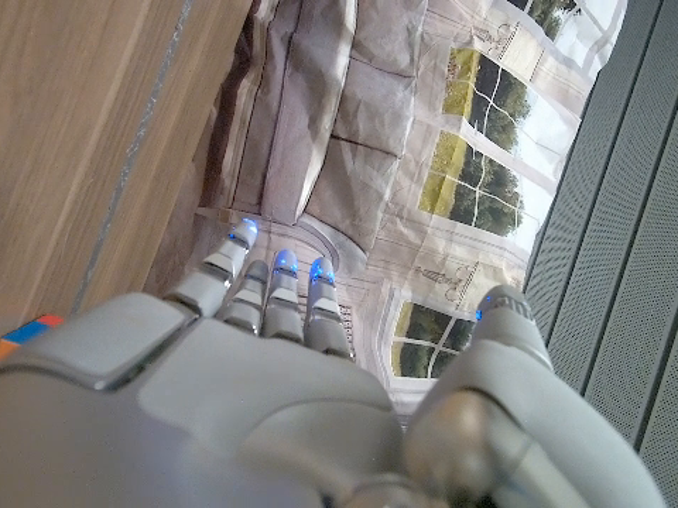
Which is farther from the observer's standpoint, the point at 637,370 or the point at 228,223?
the point at 637,370

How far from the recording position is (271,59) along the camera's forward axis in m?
0.574

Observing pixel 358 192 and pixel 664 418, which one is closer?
pixel 358 192

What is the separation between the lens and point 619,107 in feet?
4.432

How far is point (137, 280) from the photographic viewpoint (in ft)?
1.558

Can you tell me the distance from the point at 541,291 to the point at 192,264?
4.459ft

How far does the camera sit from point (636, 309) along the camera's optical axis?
3.776 feet

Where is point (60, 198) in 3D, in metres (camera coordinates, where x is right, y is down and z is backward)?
(-0.209, -0.039, -0.224)

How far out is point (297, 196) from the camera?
60.6 cm

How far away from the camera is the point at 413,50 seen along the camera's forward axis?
65.8 cm

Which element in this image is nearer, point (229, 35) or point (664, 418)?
point (229, 35)

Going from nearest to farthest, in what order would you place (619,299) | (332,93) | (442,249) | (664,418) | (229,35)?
(229,35) < (332,93) < (442,249) < (664,418) < (619,299)

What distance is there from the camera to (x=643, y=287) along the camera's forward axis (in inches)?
45.48

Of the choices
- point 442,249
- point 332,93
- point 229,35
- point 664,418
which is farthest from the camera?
point 664,418

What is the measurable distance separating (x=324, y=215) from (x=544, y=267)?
1136 millimetres

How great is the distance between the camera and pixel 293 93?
1.924 ft

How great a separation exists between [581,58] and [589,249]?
2.506 feet

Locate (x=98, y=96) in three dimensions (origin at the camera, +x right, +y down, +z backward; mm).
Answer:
(-182, -110, -231)

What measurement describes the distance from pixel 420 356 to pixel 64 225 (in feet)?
2.277

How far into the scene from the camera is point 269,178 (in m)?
0.583

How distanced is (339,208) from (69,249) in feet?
1.515

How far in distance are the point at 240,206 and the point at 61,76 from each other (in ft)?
1.286

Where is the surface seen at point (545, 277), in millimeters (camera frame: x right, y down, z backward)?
(844, 91, -1359)
